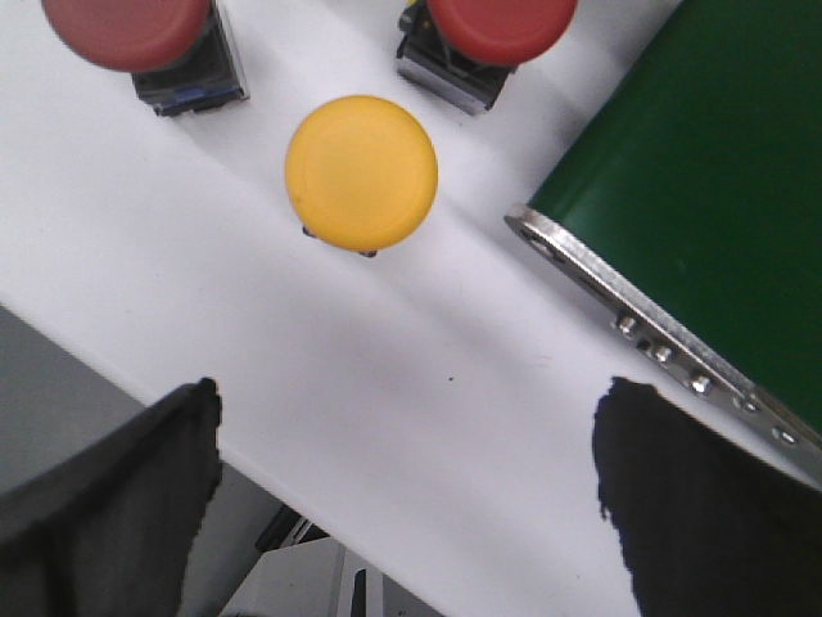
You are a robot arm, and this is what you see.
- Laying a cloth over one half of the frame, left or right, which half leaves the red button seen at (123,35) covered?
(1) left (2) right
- (1)
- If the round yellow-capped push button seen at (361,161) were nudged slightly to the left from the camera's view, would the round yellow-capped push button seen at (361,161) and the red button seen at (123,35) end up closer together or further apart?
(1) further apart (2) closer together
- (2)
